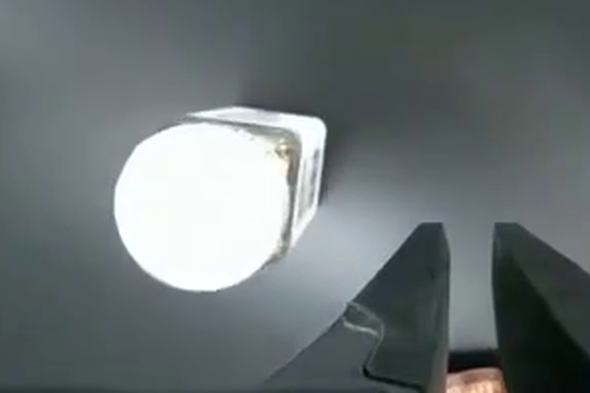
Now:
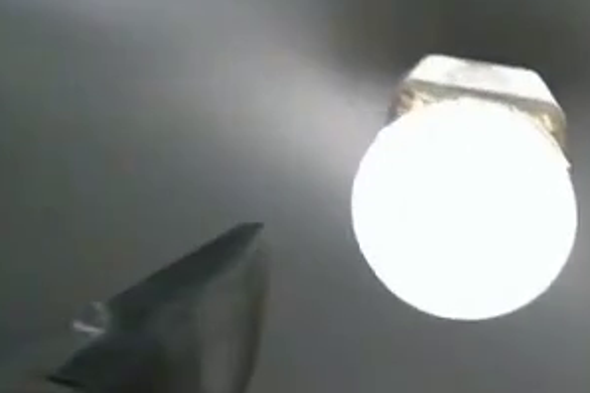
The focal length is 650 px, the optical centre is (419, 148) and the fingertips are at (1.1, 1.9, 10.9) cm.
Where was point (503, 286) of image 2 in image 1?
[229, 264]
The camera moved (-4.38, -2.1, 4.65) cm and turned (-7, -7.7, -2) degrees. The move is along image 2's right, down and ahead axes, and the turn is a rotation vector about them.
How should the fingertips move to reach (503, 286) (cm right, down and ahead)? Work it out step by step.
Same point in image 1: (229, 264)
Lens distortion: small
With the camera's turn undone = (229, 264) rotated by (7, 7.7, 2) degrees = (320, 176)
Parallax in x = 320 - 503 = -183 px
Pixels from centre = 320 - 419 = -99 px
Depth = (focal length · move right - pixels from centre · move ahead) / parallax = (650 · (-4.38) - (-99) · 4.65) / (-183) = (-2847 - (-460.35)) / (-183) = -2386.65 / (-183) = 13.0 cm
Right of the camera = (x - centre x) · depth / focal length = (503 - 419) · 13.0 / 650 = 1.7 cm
Down from the camera = (y - centre y) · depth / focal length = (286 - 148) · 13.0 / 650 = 2.8 cm
Offset = (right, down, depth) - fingertips = (1.7, 2.8, 13.0) - (1.1, 1.9, 10.9) = (0.6, 0.9, 2.1) cm
Between the fingers? no
